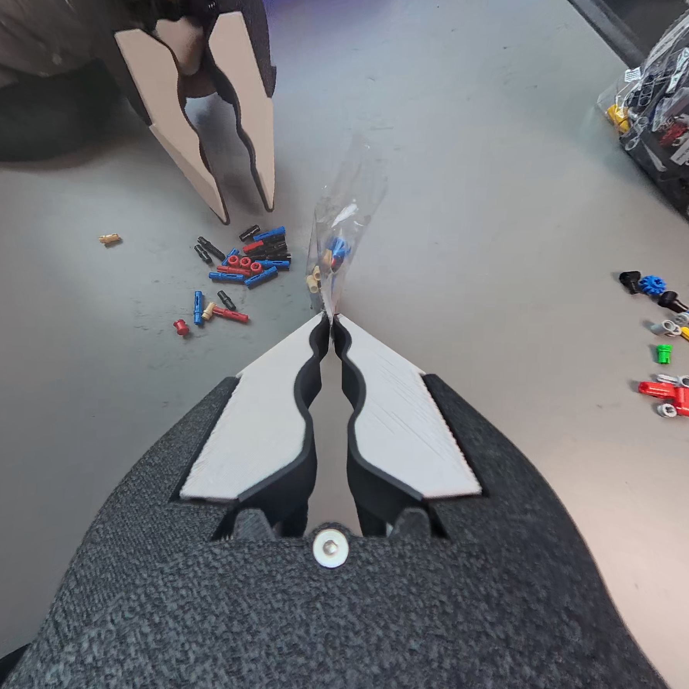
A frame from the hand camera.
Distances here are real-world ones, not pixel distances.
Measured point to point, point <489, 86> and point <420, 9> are 13.3 cm apart.
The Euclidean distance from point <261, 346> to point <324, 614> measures 17.0 cm.
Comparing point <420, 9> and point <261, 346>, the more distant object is point <420, 9>.
